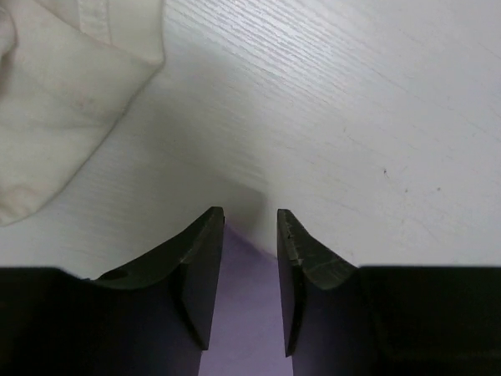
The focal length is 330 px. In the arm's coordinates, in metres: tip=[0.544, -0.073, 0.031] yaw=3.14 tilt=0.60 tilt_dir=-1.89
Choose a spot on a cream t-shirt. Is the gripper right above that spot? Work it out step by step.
Cream t-shirt: pixel (58, 83)
Where the gripper would land: (243, 200)
Gap right in the picture ≈ -0.072 m
Gap up in the picture ≈ 0.059 m
Picture right, in the arm's axes = (cos(yaw), sin(yaw)) = (cos(3.14), sin(3.14)) = (-1.000, 0.002)
Picture up, in the arm's axes = (-sin(yaw), cos(yaw)) = (-0.002, -1.000)
Move = gap right × picture right + gap up × picture up = -0.072 × (-1.000, 0.002) + 0.059 × (-0.002, -1.000) = (0.072, -0.059) m
New position = tip + move = (0.544, -0.073) + (0.072, -0.059) = (0.616, -0.132) m
Length of the move = √(0.072² + (-0.059)²) = 0.093 m
Lined up (within 0.02 m)? 0.093 ≥ 0.02, so no
